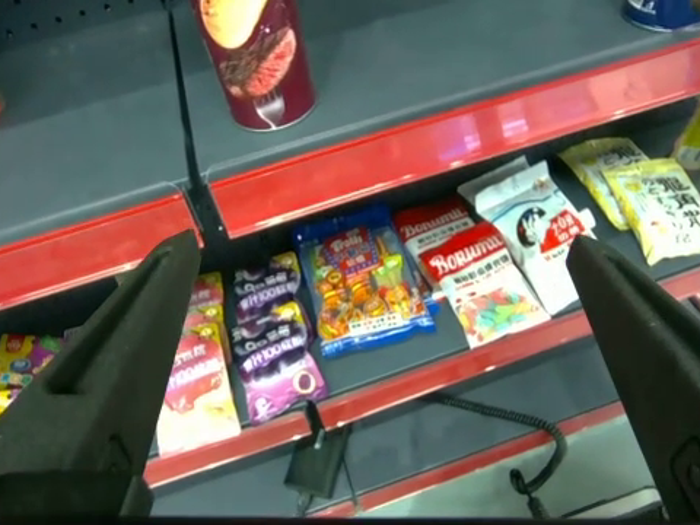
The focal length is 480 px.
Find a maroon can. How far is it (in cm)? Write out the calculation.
Pixel: (253, 37)
Edges: (216, 68), (303, 50)
Span in the image = √((303 − 216)² + (68 − 50)²) = 89 px
True span ≈ 5.8 cm
Depth = focal length × true span / span in the image = 480 × 5.8 / 89 = 31.3 cm
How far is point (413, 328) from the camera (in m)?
0.672
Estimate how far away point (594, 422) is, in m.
1.011
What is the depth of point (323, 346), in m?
0.666
